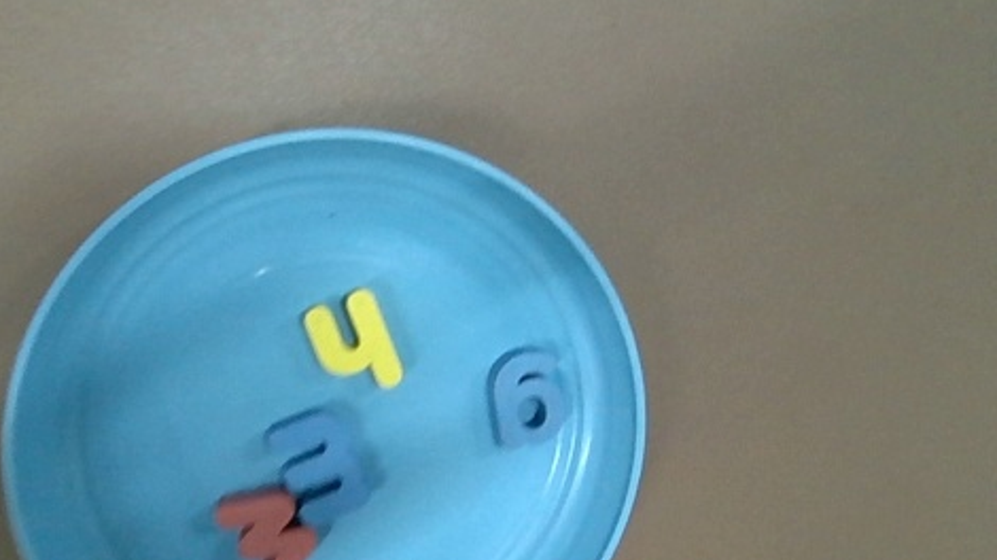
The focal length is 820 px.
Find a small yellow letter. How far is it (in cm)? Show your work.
Pixel: (374, 351)
Edges: (319, 360), (388, 333)
Size in the image = √((388 − 319)² + (360 − 333)²) = 74 px
Physical size ≈ 2.4 cm
Depth = focal length × physical size ÷ size in the image = 820 × 2.4 ÷ 74 = 26.6 cm
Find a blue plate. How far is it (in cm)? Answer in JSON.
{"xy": [166, 355], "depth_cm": 26.2}
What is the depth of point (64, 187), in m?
0.252
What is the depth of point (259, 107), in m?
0.257
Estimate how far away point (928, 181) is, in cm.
30.0
